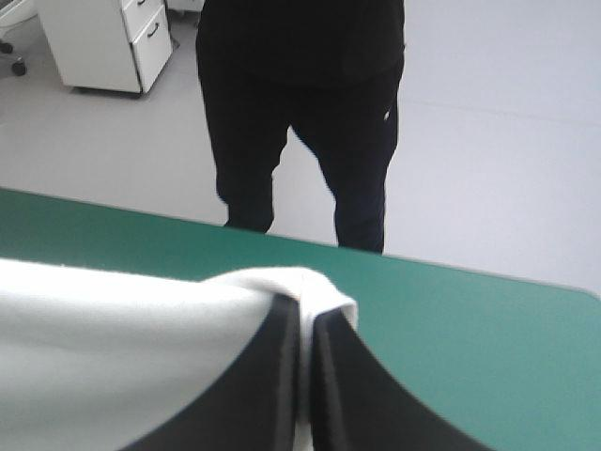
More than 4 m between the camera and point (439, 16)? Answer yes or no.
no
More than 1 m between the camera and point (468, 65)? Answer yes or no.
yes
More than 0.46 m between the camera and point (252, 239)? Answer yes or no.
yes
